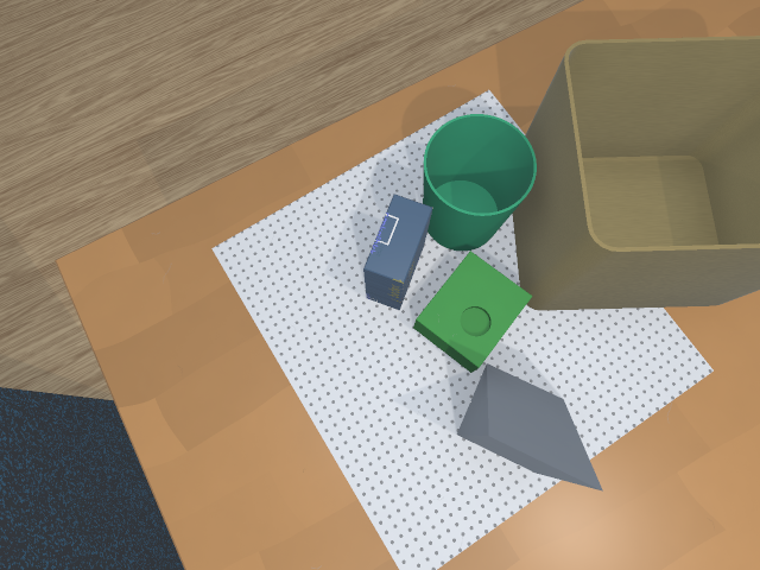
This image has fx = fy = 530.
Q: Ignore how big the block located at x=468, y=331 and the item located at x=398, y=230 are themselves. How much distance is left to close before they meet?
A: Approx. 1.9 cm.
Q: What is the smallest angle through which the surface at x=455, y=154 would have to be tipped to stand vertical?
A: Approx. 4 deg.
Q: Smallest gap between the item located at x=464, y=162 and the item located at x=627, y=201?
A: Approx. 0.6 cm.
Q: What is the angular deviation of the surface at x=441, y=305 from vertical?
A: Approx. 90 deg.
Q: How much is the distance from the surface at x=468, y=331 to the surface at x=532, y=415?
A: Approx. 8.4 cm.
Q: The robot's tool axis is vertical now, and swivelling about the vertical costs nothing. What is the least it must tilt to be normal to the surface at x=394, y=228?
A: Approx. 0 deg.
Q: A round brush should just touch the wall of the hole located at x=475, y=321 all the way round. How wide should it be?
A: Approx. 2.5 cm.
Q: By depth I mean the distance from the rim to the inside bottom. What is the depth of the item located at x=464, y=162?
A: Approx. 9.4 cm.
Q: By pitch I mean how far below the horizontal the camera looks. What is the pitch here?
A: Approx. 75 deg.
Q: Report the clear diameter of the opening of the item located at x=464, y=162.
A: Approx. 8.0 cm.
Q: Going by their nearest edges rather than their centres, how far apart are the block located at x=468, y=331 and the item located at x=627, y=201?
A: Approx. 0.5 cm.
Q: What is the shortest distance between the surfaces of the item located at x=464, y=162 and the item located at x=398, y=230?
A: Approx. 0.5 cm.
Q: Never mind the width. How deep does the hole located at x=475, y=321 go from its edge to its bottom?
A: Approx. 0.5 cm.
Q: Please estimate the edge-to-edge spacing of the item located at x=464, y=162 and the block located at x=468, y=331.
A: Approx. 1.0 cm.
